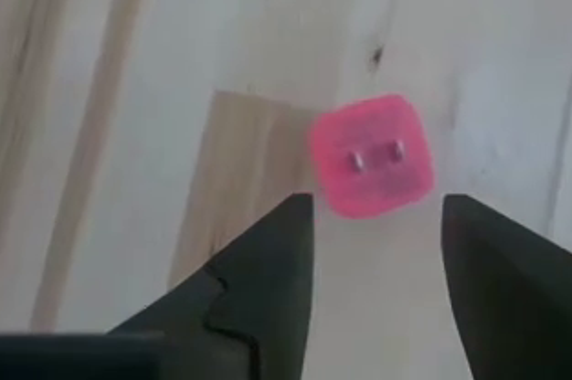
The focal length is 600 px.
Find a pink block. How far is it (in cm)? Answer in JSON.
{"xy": [368, 139], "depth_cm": 18.0}
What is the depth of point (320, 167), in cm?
18.0
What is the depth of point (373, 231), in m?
0.220
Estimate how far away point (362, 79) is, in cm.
22.3
